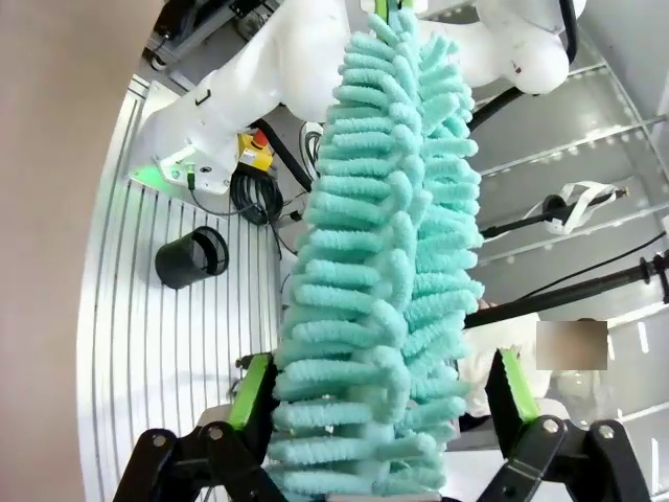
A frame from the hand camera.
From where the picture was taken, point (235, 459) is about 0.09 metres away.
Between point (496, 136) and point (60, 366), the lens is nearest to point (60, 366).
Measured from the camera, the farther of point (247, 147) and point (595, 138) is point (595, 138).
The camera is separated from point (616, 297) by 2.17 metres.
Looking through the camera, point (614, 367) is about 2.04 metres away.
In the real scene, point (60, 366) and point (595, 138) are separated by 3.28 metres, point to point.
